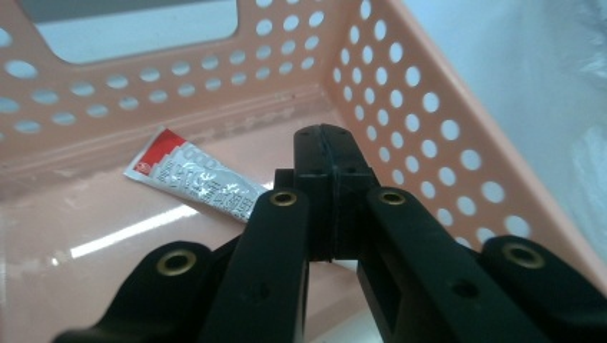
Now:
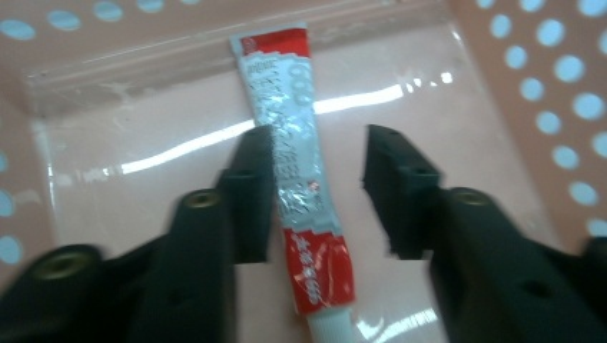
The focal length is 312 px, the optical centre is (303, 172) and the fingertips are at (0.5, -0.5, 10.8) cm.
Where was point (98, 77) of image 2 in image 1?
[51, 165]
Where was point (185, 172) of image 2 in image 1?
[125, 257]
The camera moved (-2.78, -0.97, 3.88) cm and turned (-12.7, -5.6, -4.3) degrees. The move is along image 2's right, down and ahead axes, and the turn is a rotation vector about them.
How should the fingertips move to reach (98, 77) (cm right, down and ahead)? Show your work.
Match in image 1: (51, 165)
Lens distortion: small
Corrected for the turn = (51, 165) rotated by (12.7, 5.6, 4.3) degrees = (94, 80)
Shift in x = 94 - 98 = -4 px, too small to triangulate
Estimated depth: about 12.8 cm
Right of the camera = (x - centre x) * depth / focal length = (98 - 303) * 12.8 / 312 = -8.4 cm
Down from the camera = (y - centre y) * depth / focal length = (77 - 172) * 12.8 / 312 = -3.9 cm
From the fingertips = (right, down, depth) - fingertips = (-8.4, -3.9, 12.8) - (0.5, -0.5, 10.8) = (-8.9, -3.4, 2.0) cm
Between the fingers? no
